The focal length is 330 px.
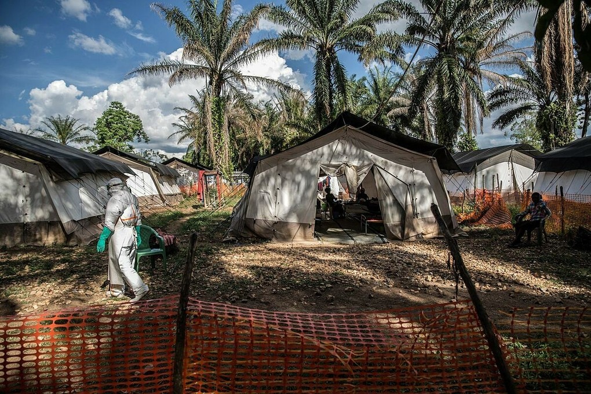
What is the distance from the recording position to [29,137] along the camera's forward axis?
11.4 m

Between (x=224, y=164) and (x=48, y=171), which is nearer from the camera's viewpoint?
(x=48, y=171)

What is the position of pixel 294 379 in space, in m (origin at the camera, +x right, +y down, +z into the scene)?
(-0.01, 1.57, 2.81)

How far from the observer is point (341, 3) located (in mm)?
15672

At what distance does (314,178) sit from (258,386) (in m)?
7.41

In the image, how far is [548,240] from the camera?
8.64 m

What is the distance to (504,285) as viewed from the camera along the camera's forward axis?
565cm

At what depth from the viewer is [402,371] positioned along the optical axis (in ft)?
9.23

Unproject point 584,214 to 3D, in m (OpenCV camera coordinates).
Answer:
(7.79, 0.46, 8.80)

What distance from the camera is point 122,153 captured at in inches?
831

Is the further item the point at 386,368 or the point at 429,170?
the point at 429,170

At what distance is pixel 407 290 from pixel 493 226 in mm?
7918

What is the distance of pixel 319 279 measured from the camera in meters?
6.14

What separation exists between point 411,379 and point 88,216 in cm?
1125

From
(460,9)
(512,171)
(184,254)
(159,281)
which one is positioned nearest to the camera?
(159,281)

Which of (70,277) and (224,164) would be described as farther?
(224,164)

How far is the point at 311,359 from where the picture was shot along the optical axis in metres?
2.76

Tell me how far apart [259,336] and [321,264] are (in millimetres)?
3806

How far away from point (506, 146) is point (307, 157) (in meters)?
14.4

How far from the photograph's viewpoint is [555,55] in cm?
666

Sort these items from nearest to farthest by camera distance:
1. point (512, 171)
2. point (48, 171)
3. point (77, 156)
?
1. point (48, 171)
2. point (77, 156)
3. point (512, 171)

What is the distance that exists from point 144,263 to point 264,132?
2796 centimetres

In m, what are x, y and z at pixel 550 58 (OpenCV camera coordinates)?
(5.58, -3.02, 7.13)
